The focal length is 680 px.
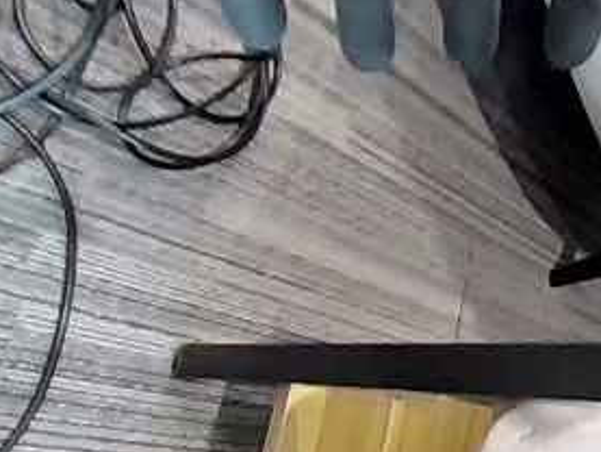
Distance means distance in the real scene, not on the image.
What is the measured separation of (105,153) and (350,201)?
201 mm

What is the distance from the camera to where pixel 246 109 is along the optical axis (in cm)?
54.5

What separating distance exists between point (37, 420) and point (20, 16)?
0.24 m

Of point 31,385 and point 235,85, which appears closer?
point 31,385

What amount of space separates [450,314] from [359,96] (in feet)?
0.73

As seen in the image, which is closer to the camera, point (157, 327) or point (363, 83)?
point (157, 327)

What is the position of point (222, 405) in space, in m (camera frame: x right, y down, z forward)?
(-0.055, 0.130, 0.495)

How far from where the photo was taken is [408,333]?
61.5 centimetres

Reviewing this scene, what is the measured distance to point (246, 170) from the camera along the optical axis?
53.8 centimetres

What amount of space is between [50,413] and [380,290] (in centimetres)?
27.9

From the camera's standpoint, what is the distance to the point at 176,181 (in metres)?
0.51

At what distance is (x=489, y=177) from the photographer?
71.2cm

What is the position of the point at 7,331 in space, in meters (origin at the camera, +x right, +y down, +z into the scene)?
(-0.165, 0.064, 0.431)

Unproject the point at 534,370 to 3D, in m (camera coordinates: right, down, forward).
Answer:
(0.094, 0.058, 0.257)

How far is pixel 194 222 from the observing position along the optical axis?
0.51m

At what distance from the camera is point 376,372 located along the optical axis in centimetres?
33.0

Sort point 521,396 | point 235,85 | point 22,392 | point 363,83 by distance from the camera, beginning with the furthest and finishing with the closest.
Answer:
point 363,83
point 235,85
point 22,392
point 521,396

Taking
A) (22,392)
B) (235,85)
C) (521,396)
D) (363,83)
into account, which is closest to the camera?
(521,396)

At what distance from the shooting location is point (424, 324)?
0.63 metres

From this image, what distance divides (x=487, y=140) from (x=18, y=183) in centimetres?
45.4

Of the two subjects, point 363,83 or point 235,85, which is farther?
point 363,83

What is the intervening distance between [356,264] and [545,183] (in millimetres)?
314

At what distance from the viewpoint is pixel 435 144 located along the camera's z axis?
66.7 centimetres
